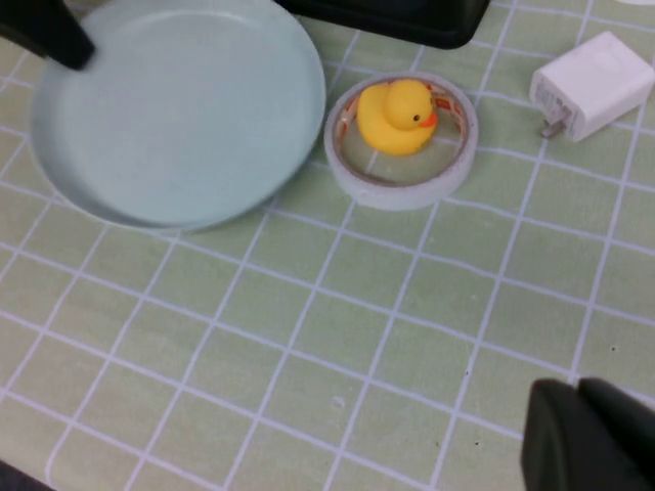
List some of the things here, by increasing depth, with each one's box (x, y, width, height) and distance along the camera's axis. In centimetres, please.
- white power adapter: [530, 32, 125, 110], 33.5 cm
- yellow rubber duck: [357, 79, 81, 78], 33.7 cm
- white tape roll: [324, 72, 155, 139], 34.1 cm
- light blue plate: [32, 0, 293, 229], 39.7 cm

